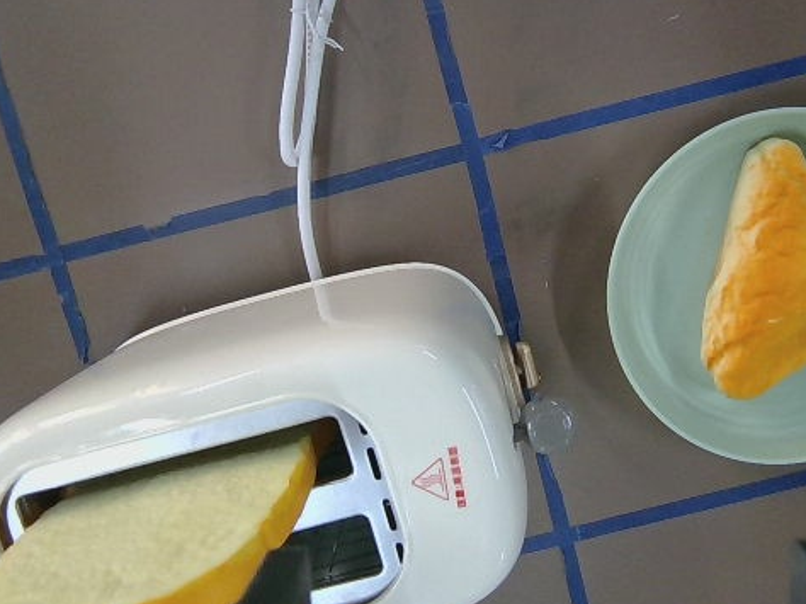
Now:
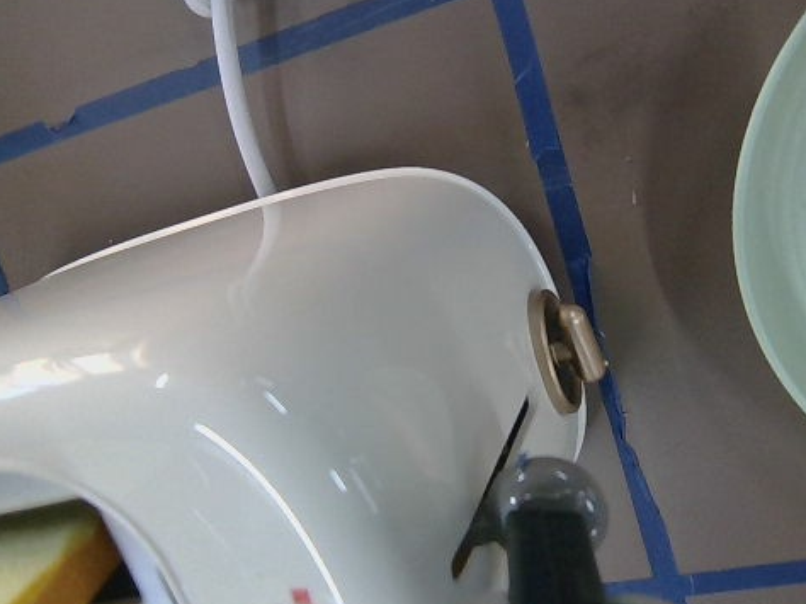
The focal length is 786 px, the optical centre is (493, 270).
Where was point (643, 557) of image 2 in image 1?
[548, 517]
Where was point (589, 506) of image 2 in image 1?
[568, 422]
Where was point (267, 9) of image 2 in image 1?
[324, 163]
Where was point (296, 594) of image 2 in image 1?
[450, 450]
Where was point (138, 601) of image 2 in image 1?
[350, 473]
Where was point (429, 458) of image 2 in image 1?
[496, 394]
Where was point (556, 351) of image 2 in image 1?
[514, 368]
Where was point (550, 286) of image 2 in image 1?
[503, 334]
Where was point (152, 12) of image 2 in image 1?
[241, 159]
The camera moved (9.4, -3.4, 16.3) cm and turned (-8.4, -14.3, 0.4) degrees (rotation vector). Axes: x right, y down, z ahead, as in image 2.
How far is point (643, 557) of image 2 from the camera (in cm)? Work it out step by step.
In image 1: (548, 517)
Lens distortion: small
Without the rotation = (548, 517) rotated by (8.4, 14.3, -0.4) degrees = (749, 402)
Disparity in y = 402 - 557 = -155 px
Pixels from centre = 402 - 270 = 132 px
Depth = (focal length * move down - pixels from centre * move ahead) / disparity = (786 * (-3.4) - 132 * 16.3) / (-155) = (-2672.4 - 2151.6) / (-155) = -4824 / (-155) = 31.1 cm
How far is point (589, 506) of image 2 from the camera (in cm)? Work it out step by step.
In image 1: (568, 422)
Lens distortion: small
Without the rotation = (568, 422) rotated by (8.4, 14.3, -0.4) degrees = (773, 308)
Disparity in y = 308 - 506 = -198 px
Pixels from centre = 308 - 270 = 38 px
Depth = (focal length * move down - pixels from centre * move ahead) / disparity = (786 * (-3.4) - 38 * 16.3) / (-198) = (-2672.4 - 619.4) / (-198) = -3291.8 / (-198) = 16.6 cm
